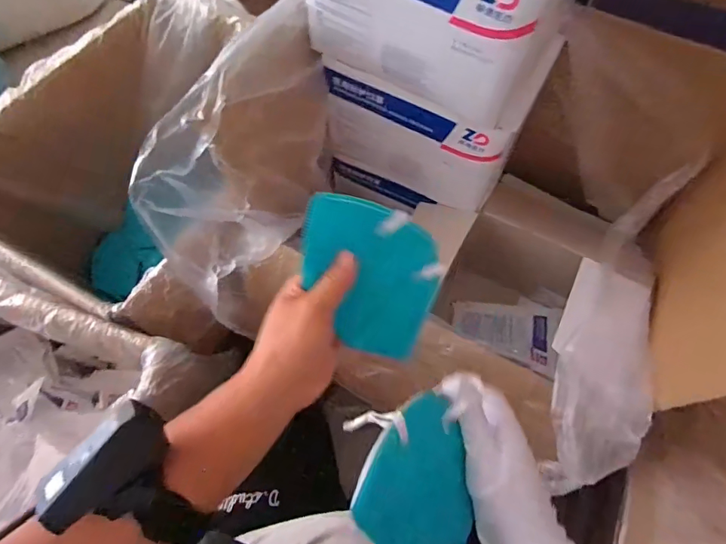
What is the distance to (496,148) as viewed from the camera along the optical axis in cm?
55.0

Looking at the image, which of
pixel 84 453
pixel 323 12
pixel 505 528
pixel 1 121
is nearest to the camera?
pixel 84 453

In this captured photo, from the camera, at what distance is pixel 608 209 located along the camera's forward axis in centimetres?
70.8

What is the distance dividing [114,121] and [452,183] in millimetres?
678

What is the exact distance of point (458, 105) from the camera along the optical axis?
1.667 ft

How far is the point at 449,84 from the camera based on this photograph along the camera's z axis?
0.492 meters

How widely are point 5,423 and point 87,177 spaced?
1.579 feet

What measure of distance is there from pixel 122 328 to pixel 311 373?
0.383 meters

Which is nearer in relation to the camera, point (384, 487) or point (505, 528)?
point (384, 487)

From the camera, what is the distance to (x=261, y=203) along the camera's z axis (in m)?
0.613

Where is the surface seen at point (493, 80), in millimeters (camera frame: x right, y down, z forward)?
(131, -193, 448)

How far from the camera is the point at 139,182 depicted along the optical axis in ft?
1.515

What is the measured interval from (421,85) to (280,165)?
0.687 ft

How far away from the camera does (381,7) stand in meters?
0.462

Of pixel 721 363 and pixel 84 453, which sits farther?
pixel 721 363

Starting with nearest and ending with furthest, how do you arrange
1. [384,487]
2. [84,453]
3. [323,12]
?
[84,453], [384,487], [323,12]

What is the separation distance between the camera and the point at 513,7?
38.9 centimetres

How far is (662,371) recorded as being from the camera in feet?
1.683

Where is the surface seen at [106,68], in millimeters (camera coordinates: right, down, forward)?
(-479, -381, 835)

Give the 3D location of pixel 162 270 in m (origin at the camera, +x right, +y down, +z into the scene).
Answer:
(-0.273, -0.002, 0.606)

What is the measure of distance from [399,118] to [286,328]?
398 millimetres

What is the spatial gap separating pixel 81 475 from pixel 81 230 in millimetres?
824

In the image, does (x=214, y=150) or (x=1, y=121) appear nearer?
(x=214, y=150)
